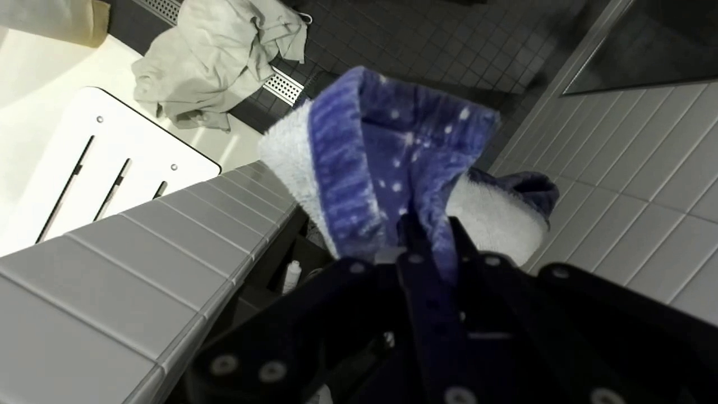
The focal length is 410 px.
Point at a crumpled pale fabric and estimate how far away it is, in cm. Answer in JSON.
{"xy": [210, 61], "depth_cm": 132.5}
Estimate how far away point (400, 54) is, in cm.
131.3
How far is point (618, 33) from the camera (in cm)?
113.1
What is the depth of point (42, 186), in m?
0.865
